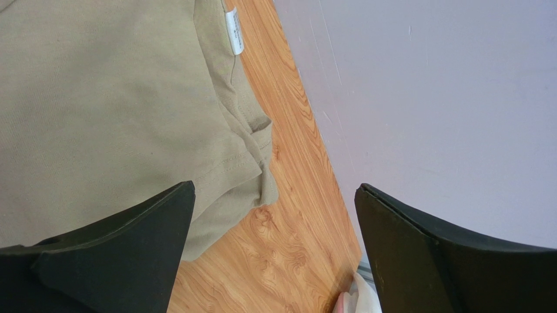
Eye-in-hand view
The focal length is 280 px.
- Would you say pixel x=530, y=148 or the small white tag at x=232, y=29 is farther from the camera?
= pixel x=530, y=148
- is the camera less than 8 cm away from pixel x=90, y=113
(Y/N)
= N
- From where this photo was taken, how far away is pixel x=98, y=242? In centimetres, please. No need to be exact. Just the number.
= 7
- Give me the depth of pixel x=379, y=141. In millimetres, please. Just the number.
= 354
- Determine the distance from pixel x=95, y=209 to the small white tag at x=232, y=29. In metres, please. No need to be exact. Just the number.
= 0.16
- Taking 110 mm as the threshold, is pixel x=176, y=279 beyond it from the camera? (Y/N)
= Y
